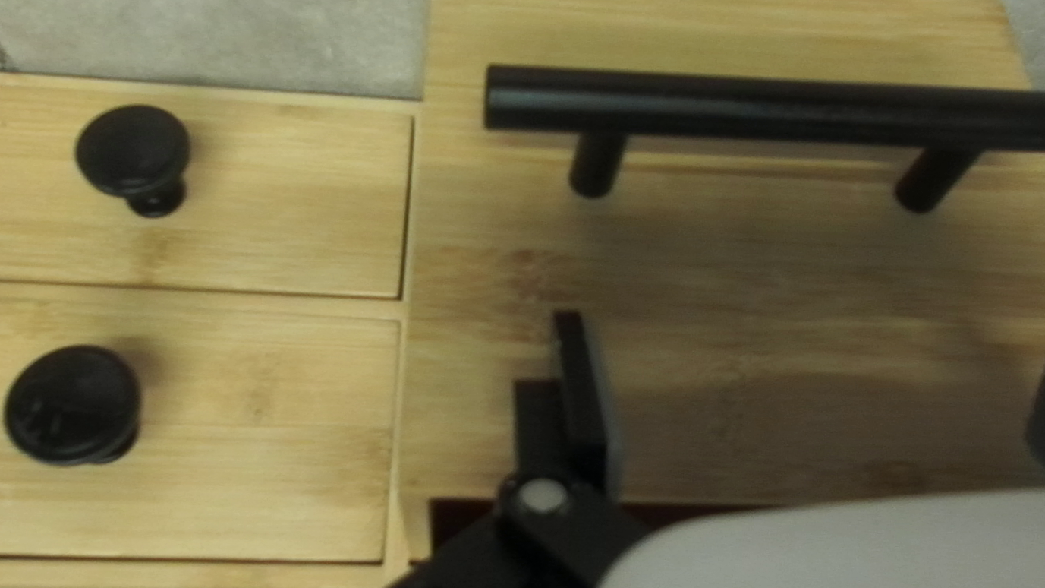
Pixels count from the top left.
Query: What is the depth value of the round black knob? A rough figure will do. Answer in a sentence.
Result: Relative to the camera, the round black knob sits at a depth of 9 in.
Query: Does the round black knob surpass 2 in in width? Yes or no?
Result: no
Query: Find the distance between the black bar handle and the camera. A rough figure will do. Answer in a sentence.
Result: Judging by eye, the black bar handle is 6 in from the camera.
